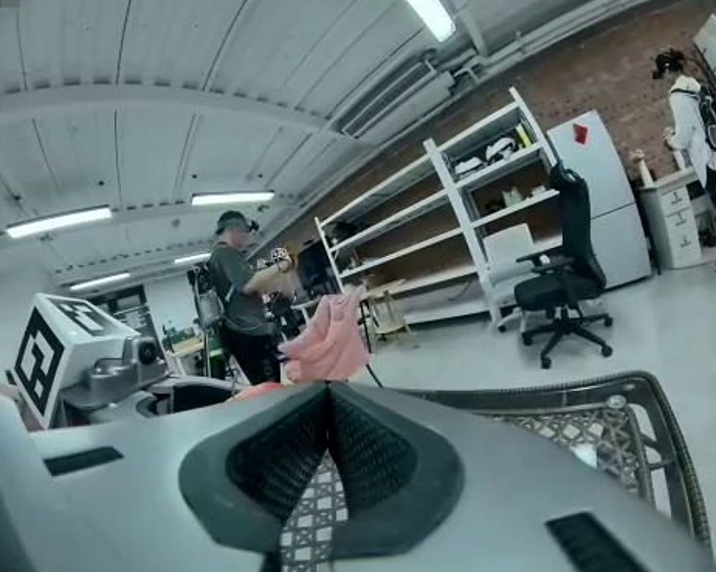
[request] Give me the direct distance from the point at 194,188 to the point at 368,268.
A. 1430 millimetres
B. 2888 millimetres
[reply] B
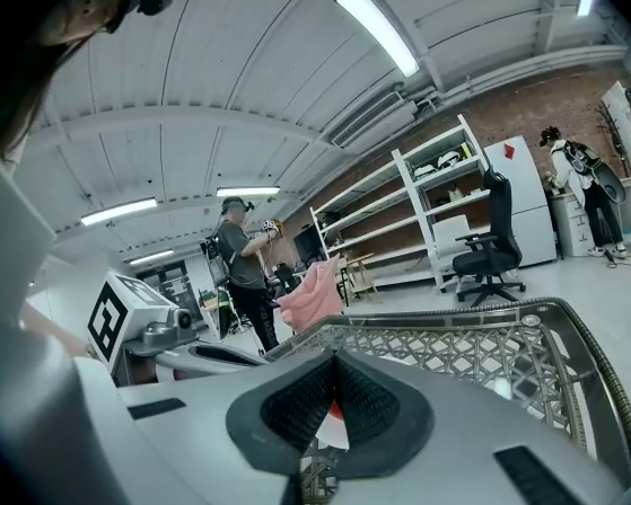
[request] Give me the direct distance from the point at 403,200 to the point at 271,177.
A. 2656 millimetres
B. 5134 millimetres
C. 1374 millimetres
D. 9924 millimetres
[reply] A
